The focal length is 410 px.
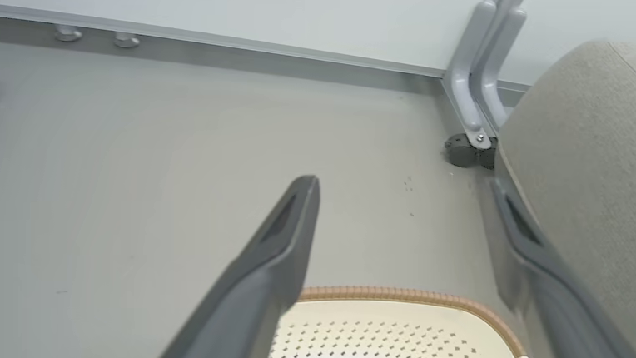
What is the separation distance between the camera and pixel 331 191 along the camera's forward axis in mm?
630

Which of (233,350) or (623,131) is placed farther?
(623,131)

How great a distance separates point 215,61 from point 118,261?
1.341 ft

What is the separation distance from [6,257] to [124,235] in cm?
11.6

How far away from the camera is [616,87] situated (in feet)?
1.369

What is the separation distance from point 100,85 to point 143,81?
61mm

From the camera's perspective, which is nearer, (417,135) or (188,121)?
(188,121)

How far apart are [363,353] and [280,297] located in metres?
0.397

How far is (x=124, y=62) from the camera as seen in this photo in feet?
2.389

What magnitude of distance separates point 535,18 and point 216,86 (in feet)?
1.950

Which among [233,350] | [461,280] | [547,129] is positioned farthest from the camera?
[461,280]

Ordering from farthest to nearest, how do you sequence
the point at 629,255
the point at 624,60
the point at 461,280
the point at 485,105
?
1. the point at 485,105
2. the point at 461,280
3. the point at 624,60
4. the point at 629,255

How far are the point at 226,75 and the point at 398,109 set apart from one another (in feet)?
1.057

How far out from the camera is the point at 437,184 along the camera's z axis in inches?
26.72

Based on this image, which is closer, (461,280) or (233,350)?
(233,350)

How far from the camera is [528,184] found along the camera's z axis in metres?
0.523

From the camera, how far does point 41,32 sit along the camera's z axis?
73.1 centimetres

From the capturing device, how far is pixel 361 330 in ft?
1.339

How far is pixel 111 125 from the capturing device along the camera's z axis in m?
0.637

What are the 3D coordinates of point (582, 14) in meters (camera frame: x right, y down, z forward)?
(0.502, -0.316, 0.698)

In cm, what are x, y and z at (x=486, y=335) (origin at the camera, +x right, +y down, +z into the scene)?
(16.2, 15.2, 37.5)

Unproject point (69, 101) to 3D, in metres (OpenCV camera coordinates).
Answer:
(-0.359, -0.113, 0.650)

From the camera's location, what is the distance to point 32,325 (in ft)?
1.496
